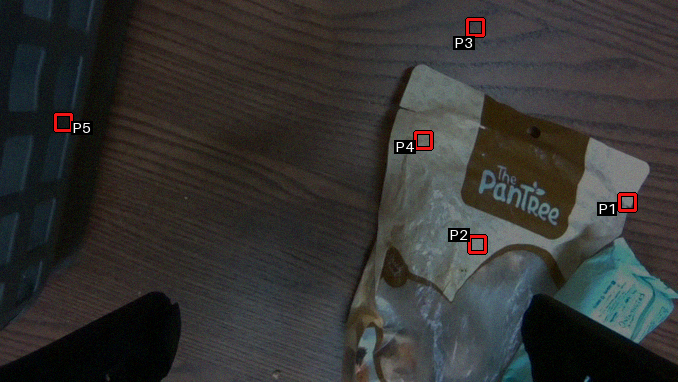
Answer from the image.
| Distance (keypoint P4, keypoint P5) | 175mm |
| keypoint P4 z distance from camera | 178mm |
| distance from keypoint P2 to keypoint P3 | 120mm |
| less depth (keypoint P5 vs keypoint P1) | Keypoint P5 |
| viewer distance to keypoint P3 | 191mm |
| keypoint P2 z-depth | 182mm |
